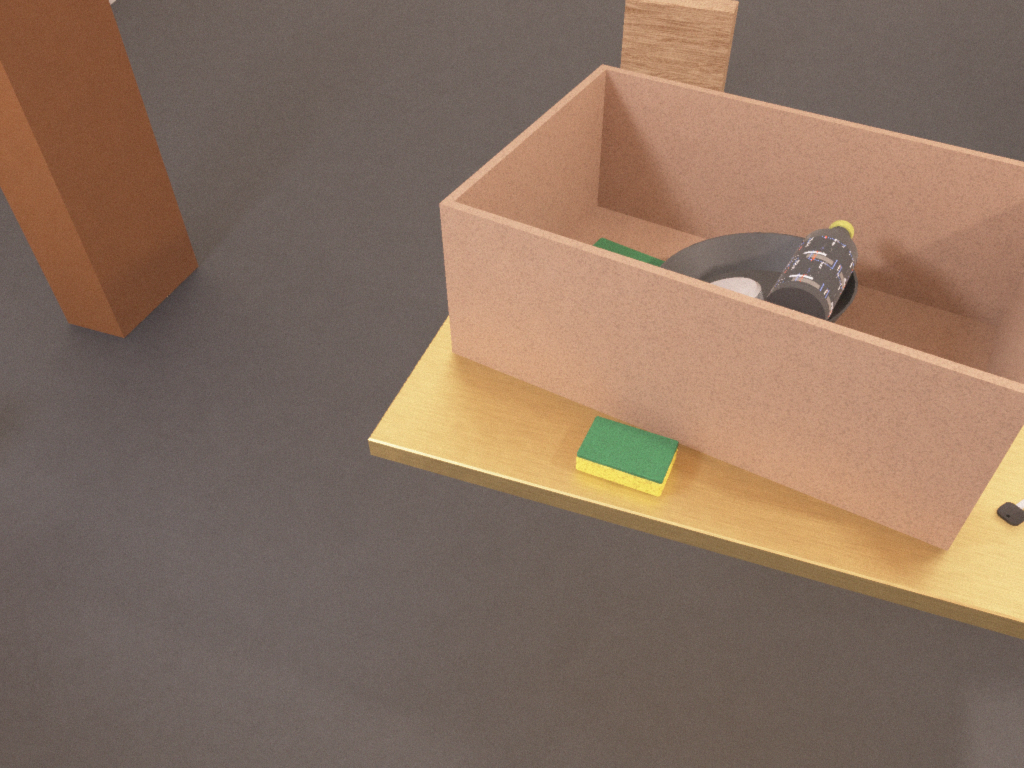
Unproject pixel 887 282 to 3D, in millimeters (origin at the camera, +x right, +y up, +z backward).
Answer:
(504, 136, -1137)

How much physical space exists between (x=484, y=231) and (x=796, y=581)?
100.3cm

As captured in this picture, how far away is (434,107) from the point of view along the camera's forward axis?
9.568 feet

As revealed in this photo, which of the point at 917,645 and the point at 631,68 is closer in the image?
the point at 917,645

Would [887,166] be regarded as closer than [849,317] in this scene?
Yes

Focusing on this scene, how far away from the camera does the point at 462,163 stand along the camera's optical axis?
264.7 cm

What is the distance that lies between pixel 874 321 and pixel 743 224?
224mm

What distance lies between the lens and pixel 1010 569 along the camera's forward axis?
0.841m

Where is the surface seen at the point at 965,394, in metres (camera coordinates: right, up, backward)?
(0.394, -0.009, -0.736)

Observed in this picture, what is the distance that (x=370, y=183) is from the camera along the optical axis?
2.571 meters

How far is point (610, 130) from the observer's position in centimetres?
121.4

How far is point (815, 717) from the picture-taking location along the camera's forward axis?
1.382 meters

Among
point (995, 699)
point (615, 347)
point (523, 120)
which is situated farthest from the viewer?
point (523, 120)

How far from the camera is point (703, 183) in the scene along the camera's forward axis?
3.901ft

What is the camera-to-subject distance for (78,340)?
2.075 metres

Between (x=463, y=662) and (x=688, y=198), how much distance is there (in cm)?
85.3

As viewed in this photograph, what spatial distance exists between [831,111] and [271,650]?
2.457 meters
